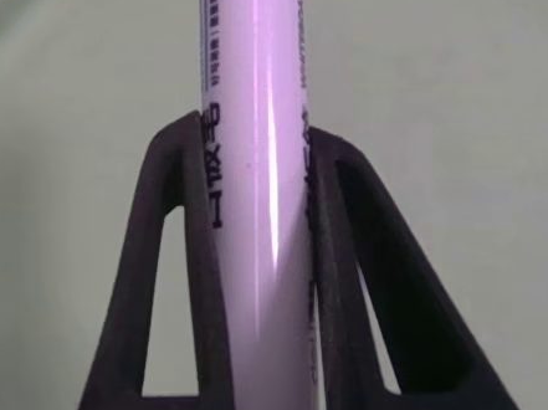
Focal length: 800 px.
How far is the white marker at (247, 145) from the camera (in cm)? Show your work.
Actual size ≈ 1.5 cm
Opposite edges: (204, 149), (306, 142)
Size in the image = sqrt((306 - 204)^2 + (149 - 142)^2) = 102 px
Depth = focal length * actual size / size in the image = 800 * 1.5 / 102 = 11.8 cm
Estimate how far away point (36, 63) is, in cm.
25.2
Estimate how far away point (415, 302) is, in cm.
9.5
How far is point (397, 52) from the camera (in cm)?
25.0
